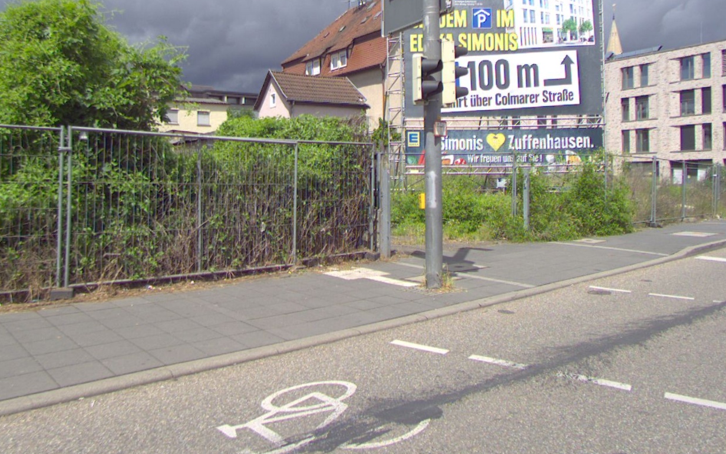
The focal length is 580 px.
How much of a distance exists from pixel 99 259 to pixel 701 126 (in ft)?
216

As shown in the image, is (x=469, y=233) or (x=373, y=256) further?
(x=469, y=233)

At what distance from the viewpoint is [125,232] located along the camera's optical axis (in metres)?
7.22

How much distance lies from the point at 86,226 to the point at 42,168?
2.99ft

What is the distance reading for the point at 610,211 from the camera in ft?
50.8

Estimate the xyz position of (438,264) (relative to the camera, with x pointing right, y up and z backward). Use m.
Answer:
(1.18, -0.56, -9.74)

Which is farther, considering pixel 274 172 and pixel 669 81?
pixel 669 81

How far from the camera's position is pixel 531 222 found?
14142 mm

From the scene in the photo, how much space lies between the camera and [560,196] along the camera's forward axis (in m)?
15.7

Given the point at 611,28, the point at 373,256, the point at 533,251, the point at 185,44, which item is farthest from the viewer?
the point at 611,28

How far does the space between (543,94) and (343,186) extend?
10.3 meters

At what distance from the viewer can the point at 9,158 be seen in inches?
286

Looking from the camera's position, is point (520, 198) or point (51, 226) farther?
point (520, 198)

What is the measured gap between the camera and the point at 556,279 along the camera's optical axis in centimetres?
875

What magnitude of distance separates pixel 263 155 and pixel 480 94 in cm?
1060

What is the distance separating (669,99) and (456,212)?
57.4 metres

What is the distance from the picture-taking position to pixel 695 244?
509 inches

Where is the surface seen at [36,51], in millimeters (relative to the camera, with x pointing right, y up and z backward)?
(-4140, 2128, -6818)

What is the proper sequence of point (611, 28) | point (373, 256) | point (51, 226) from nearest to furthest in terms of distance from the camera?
point (51, 226)
point (373, 256)
point (611, 28)

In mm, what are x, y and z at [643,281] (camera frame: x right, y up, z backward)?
(3947, -717, -9084)

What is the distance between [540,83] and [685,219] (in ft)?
22.2

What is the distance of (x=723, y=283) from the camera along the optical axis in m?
9.15

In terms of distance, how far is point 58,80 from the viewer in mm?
6781
